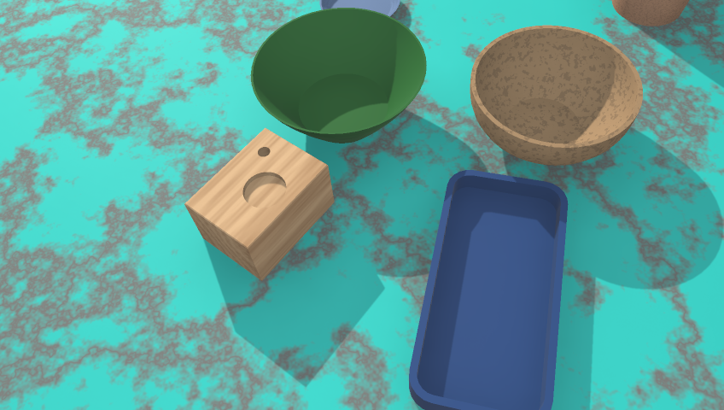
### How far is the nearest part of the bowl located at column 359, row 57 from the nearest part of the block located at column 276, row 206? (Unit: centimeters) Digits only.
0.7

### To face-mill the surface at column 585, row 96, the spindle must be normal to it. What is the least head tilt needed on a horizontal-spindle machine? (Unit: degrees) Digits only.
49

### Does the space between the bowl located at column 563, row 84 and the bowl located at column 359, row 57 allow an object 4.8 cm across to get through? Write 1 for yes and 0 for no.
0

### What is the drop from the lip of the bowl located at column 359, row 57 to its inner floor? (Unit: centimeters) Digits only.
3.3

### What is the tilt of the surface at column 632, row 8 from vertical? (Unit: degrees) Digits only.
6

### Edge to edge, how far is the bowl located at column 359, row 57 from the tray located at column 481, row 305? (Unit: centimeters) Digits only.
4.4

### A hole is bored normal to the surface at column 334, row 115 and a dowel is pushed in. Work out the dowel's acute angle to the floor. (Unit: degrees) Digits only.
90

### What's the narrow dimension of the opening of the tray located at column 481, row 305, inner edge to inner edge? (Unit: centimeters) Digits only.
5.5

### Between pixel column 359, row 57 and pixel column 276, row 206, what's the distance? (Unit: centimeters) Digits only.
12.9

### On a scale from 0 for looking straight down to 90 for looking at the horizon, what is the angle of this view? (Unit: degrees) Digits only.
33

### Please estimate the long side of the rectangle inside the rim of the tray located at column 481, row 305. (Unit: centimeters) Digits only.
12.0

